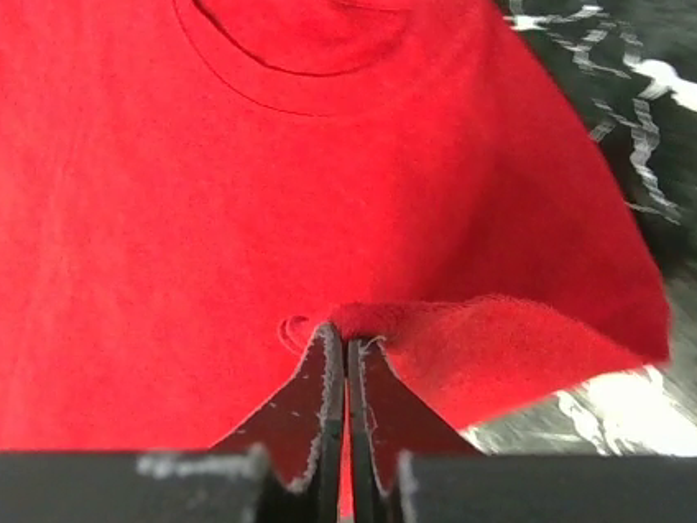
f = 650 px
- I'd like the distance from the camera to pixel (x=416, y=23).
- 27.8 cm
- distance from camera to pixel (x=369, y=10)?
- 28.8 cm
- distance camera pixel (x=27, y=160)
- 45.8 cm
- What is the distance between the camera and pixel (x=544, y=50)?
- 25.8 cm
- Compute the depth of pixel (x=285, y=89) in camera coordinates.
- 32.2 cm
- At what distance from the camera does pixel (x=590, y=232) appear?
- 26.2 cm
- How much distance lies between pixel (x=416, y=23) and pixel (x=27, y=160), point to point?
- 31.7 cm
